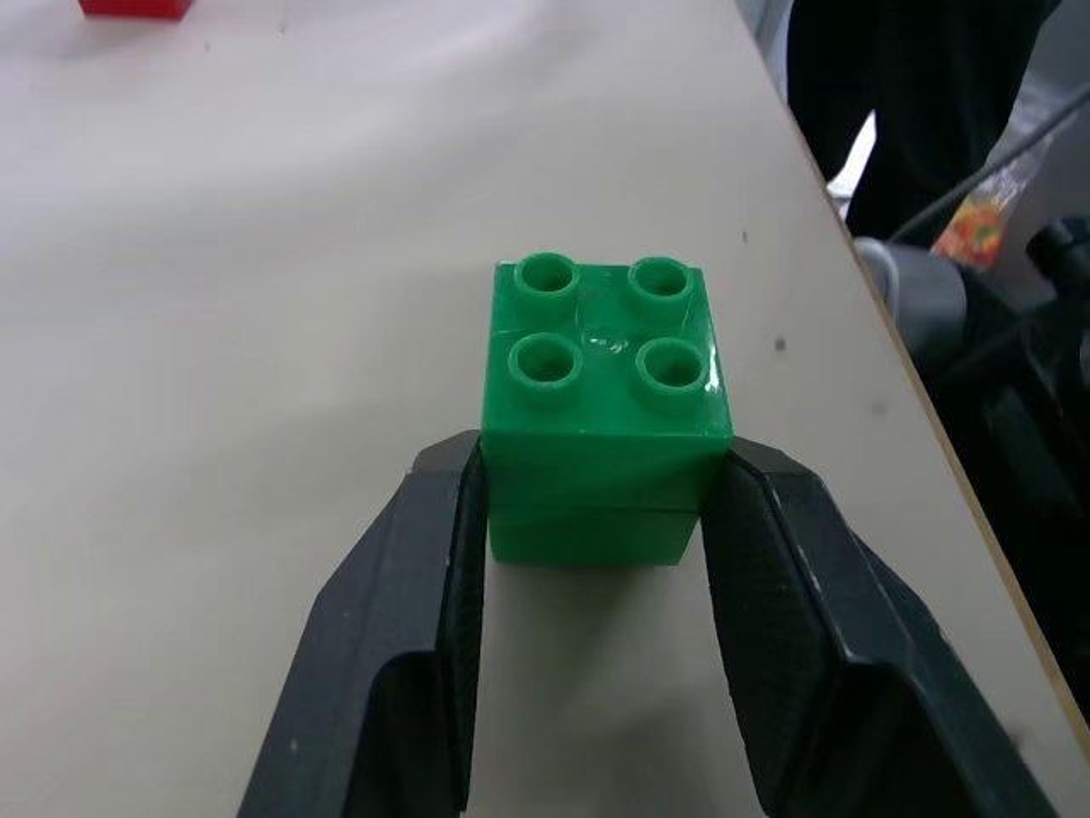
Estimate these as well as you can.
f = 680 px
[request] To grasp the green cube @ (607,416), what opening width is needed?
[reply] Around 3.3 cm
